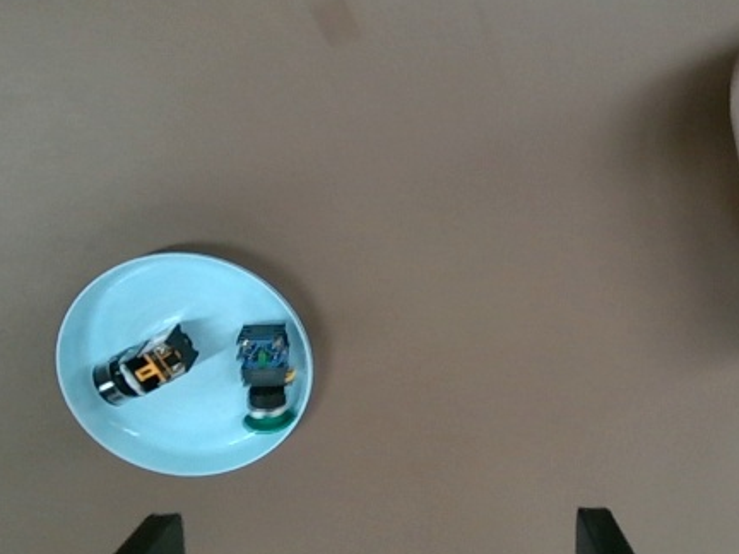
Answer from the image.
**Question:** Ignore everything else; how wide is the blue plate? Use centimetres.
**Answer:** 18.9 cm

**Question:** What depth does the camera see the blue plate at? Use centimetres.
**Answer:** 53.2 cm

